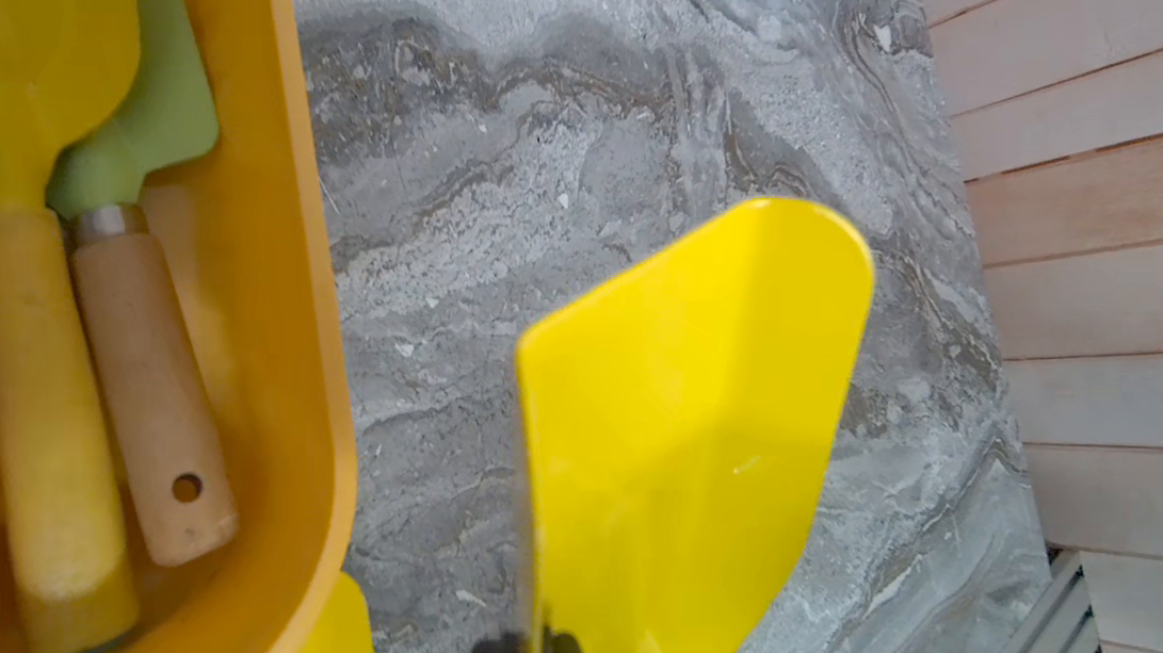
Query: real length of the wooden handle seen at (168,440) (cm)?
Result: 7.9
